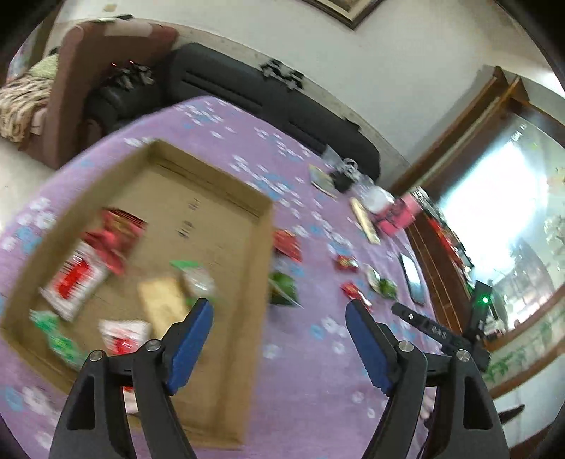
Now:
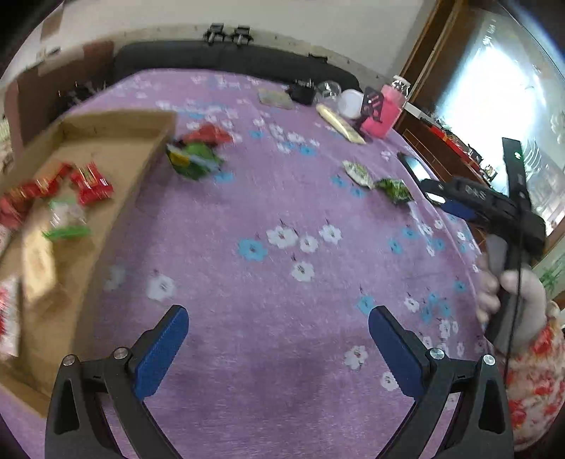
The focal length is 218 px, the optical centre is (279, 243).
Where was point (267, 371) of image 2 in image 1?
[321, 400]
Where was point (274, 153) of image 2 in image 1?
[327, 253]
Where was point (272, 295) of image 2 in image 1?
[325, 360]
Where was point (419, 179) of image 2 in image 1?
[409, 281]
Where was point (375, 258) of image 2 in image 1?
hidden
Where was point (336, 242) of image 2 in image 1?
hidden
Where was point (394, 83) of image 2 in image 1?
[416, 194]
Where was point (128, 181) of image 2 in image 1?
[236, 256]
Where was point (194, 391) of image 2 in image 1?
[289, 411]
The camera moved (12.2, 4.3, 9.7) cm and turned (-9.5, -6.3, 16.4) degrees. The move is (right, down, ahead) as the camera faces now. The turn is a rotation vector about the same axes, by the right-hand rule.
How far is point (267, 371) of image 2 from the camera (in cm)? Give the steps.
In image 1: (321, 400)
Lens distortion: too large to triangulate
Estimated depth ≈ 11.7 cm
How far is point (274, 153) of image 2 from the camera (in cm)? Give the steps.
In image 1: (327, 253)
Lens distortion: too large to triangulate
Estimated depth ≈ 26.6 cm
